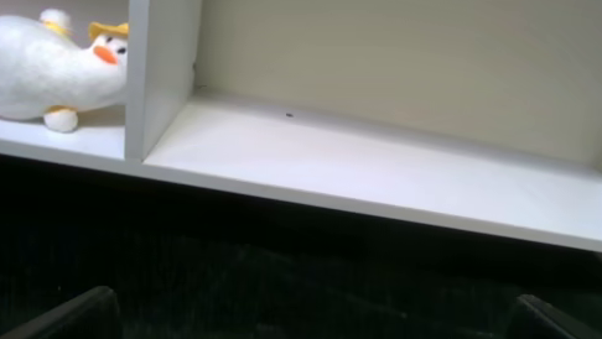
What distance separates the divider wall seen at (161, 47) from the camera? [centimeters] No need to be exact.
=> 30 cm.
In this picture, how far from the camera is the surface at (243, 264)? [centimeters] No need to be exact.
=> 36 cm.
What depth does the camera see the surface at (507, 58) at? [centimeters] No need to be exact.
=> 47 cm.
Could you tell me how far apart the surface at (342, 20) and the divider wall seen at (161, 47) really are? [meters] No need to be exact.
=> 0.22 m.
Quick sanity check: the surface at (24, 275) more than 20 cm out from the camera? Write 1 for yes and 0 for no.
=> 1
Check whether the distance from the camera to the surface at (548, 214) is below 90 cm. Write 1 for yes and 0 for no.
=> 1
